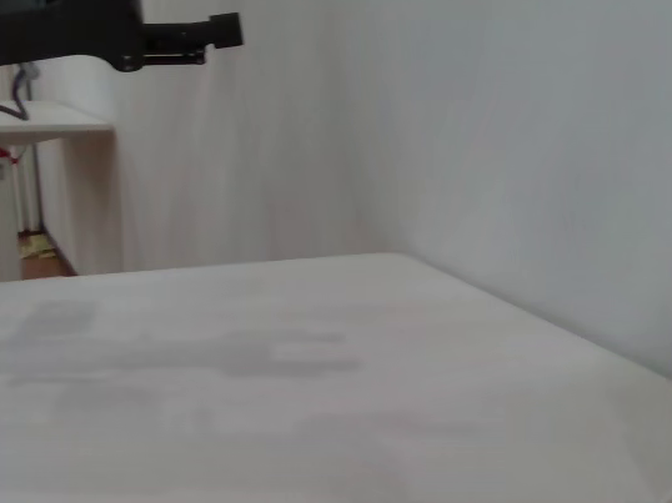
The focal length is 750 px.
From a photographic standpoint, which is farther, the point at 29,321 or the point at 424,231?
the point at 424,231

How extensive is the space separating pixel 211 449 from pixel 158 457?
0.027m

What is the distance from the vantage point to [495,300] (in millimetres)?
660

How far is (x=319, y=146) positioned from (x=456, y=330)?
0.476 meters

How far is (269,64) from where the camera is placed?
3.711 feet

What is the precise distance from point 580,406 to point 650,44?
0.240 m

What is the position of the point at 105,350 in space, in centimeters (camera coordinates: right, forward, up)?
(-15.9, 53.0, -6.8)

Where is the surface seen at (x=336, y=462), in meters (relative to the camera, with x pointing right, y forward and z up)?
(0.000, 0.390, -0.108)

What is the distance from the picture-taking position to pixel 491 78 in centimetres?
65.1

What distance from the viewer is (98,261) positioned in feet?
8.010

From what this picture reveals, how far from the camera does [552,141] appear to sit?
1.926 ft

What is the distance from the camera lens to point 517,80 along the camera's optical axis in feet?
2.034

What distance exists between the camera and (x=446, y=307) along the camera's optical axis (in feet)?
2.073

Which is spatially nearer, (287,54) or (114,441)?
(114,441)

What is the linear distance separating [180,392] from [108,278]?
0.845ft

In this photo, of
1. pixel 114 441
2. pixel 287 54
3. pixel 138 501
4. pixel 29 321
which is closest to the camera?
pixel 138 501

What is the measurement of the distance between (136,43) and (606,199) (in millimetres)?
336

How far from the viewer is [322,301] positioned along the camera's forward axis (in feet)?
2.103

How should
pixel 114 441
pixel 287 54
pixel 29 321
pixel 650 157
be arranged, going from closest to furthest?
pixel 114 441 < pixel 650 157 < pixel 29 321 < pixel 287 54

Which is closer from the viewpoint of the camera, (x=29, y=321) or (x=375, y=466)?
(x=375, y=466)

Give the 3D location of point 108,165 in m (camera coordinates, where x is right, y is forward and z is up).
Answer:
(-0.645, 2.167, 0.245)

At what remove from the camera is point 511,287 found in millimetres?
653

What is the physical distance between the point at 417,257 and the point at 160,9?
1.070m
